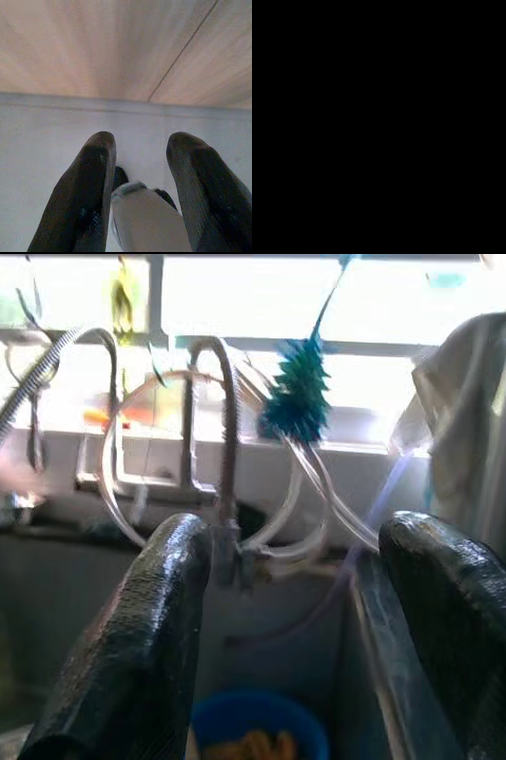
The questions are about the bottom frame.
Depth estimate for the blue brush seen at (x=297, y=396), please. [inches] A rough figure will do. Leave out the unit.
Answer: 13
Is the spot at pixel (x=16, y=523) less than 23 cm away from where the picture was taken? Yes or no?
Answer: no
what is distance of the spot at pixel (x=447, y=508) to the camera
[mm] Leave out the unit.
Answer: 371
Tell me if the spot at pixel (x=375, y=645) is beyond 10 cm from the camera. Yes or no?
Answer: yes
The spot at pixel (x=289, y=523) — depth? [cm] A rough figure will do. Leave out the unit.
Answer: 52
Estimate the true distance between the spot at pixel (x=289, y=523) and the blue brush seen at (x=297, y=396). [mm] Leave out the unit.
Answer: 206
